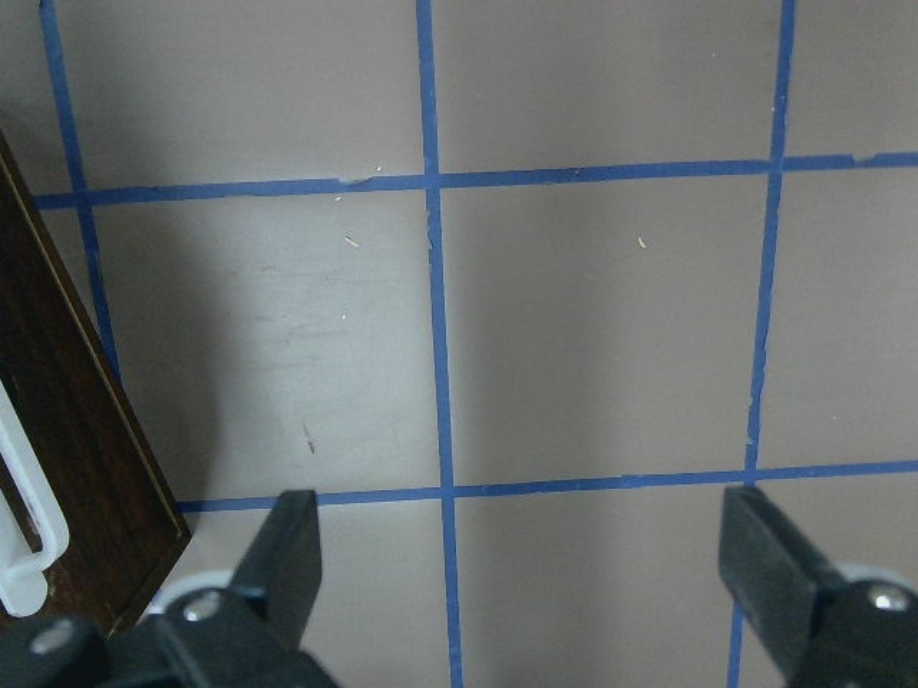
1. Horizontal and vertical move so the jaws point at the handle at pixel [23, 586]? Answer in a sentence.
Aiming the tool tip at the handle at pixel [23, 586] without moving forward requires 0.245 metres left and 0.124 metres down.
2. Tell me the along-axis distance from the gripper's tips to the handle at pixel [23, 586]. Answer in a sentence.
The gripper's remaining advance to be level with the handle at pixel [23, 586] is 0.157 metres.
